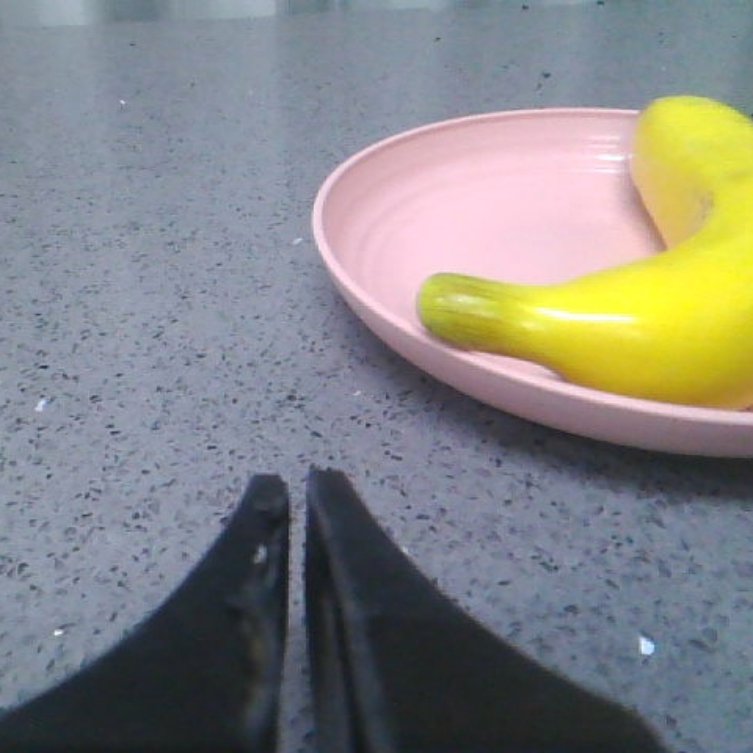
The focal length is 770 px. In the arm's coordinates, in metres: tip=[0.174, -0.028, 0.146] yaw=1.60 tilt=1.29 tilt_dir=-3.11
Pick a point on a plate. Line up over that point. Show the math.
Plate: pixel (466, 212)
Going straight down, the gripper lands at: (282, 714)
Offset right in the picture ≈ 0.069 m
Offset up in the picture ≈ 0.195 m
Picture right, in the arm's axes = (cos(yaw), sin(yaw)) = (cos(1.60), sin(1.60)) = (-0.029, 1.000)
Picture up, in the arm's axes = (-sin(yaw), cos(yaw)) = (-1.000, -0.029)
Move = offset right × picture right + offset up × picture up = 0.069 × (-0.029, 1.000) + 0.195 × (-1.000, -0.029) = (-0.197, 0.063) m
Target = tip + move = (0.174, -0.028) + (-0.197, 0.063) = (-0.023, 0.035) m
Length of the move = √((-0.197)² + 0.063²) = 0.207 m
Lined up before moving (within 0.02 m)? 0.207 ≥ 0.02, so no
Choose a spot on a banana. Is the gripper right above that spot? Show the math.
Banana: pixel (670, 300)
Going straight down, the gripper lands at: (282, 714)
Offset right in the picture ≈ 0.086 m
Offset up in the picture ≈ 0.075 m
Picture right, in the arm's axes = (cos(yaw), sin(yaw)) = (cos(1.60), sin(1.60)) = (-0.029, 1.000)
Picture up, in the arm's axes = (-sin(yaw), cos(yaw)) = (-1.000, -0.029)
Move = offset right × picture right + offset up × picture up = 0.086 × (-0.029, 1.000) + 0.075 × (-1.000, -0.029) = (-0.077, 0.084) m
Target = tip + move = (0.174, -0.028) + (-0.077, 0.084) = (0.097, 0.056) m
Length of the move = √((-0.077)² + 0.084²) = 0.114 m
Lined up (within 0.02 m)? 0.114 ≥ 0.02, so no
